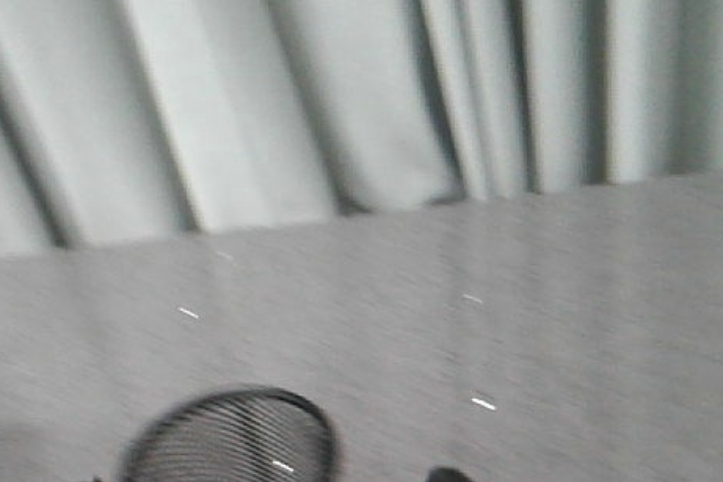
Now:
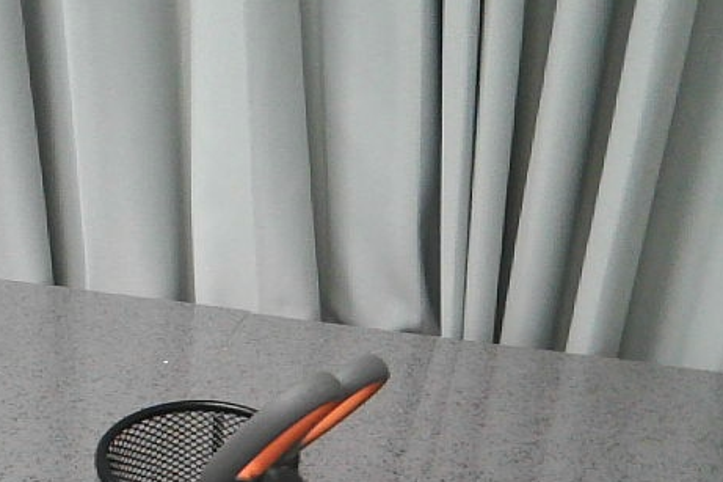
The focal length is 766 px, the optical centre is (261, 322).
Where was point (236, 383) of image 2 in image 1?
[271, 322]
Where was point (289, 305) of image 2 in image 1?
[302, 208]
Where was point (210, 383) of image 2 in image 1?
[244, 329]
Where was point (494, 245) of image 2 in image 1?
[511, 84]
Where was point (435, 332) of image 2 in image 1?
[463, 194]
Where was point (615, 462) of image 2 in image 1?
[698, 309]
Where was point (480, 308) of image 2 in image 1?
[510, 157]
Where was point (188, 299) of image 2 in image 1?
[198, 228]
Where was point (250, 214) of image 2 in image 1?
[234, 124]
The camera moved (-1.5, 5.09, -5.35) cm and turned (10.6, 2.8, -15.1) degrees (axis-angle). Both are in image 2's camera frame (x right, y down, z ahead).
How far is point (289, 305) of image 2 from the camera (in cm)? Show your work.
Match in image 1: (302, 208)
Lens distortion: small
Corrected for the turn = (302, 208) rotated by (-10.6, -2.8, 15.1) degrees = (274, 359)
Shift in y = 359 − 305 = 54 px
Pixels from centre = 359 − 322 = 37 px
Depth = (focal length × move down − pixels from centre × move ahead) / shift = (766 × 5.09 − 37 × (-5.35)) / 54 = (3898.94 − (-197.95)) / 54 = 4096.89 / 54 = 75.9 cm
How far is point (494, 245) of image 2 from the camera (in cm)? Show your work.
Match in image 1: (511, 84)
Lens distortion: small
Corrected for the turn = (511, 84) rotated by (-10.6, -2.8, 15.1) degrees = (496, 298)
Shift in y = 298 − 245 = 53 px
Pixels from centre = 298 − 322 = -24 px
Depth = (focal length × move down − pixels from centre × move ahead) / shift = (766 × 5.09 − (-24) × (-5.35)) / 53 = (3898.94 − 128.4) / 53 = 3770.54 / 53 = 71.1 cm
